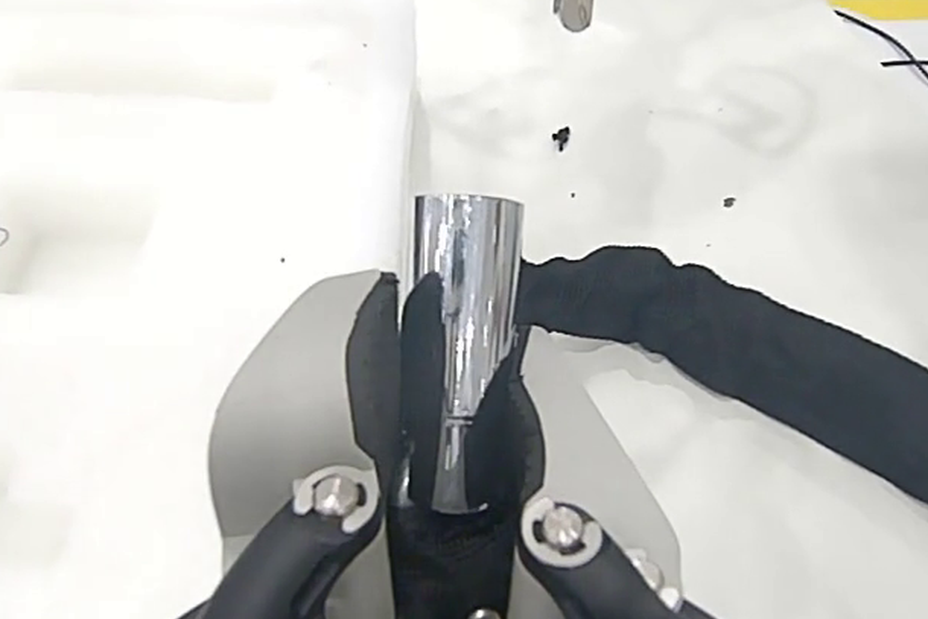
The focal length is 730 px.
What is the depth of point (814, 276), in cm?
26.9
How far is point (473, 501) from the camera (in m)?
0.11
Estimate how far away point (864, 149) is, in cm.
32.0
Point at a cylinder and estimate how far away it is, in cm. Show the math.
Pixel: (464, 263)
Edge pixels: (451, 513), (465, 195)
Apparent size = √((465 − 451)² + (513 − 195)²) = 318 px
Physical size ≈ 5.0 cm
Depth = focal length × physical size ÷ apparent size = 730 × 5.0 ÷ 318 = 11.5 cm
